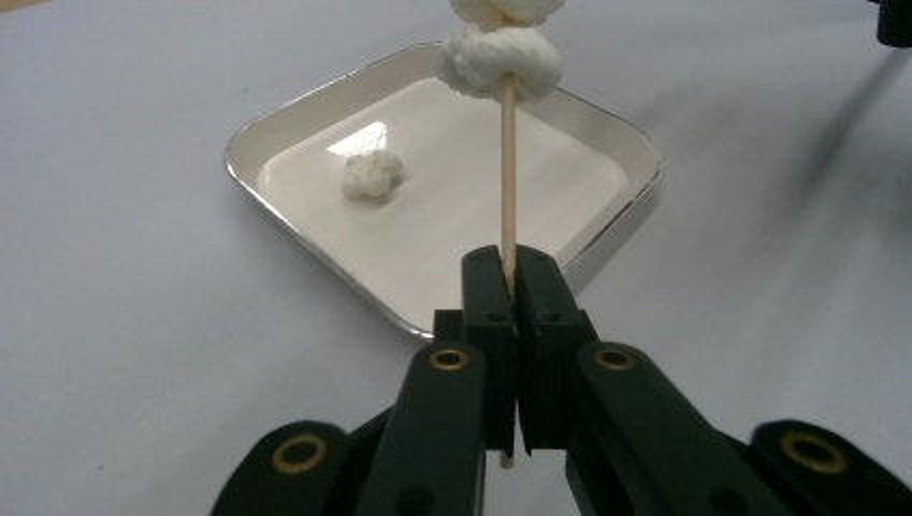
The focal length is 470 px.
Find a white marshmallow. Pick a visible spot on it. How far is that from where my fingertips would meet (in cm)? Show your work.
Where the fingertips would meet: at (496, 289), depth ≈ 11.4 cm
White marshmallow: at (480, 54), depth ≈ 10.7 cm
Ahead = object depth - fingertip depth = 10.7 - 11.4 = -0.7 cm
Right of the fingertips ≈ -0.4 cm
Down from the fingertips ≈ -5.4 cm
Total distance = √(ahead² + right² + down²) = √((-0.7)² + (-0.4)² + (-5.4)²) = 5.5 cm
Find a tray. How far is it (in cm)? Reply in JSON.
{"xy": [394, 241], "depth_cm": 19.0}
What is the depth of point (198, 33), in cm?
29.4
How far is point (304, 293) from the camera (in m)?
0.17
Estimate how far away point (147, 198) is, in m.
0.20
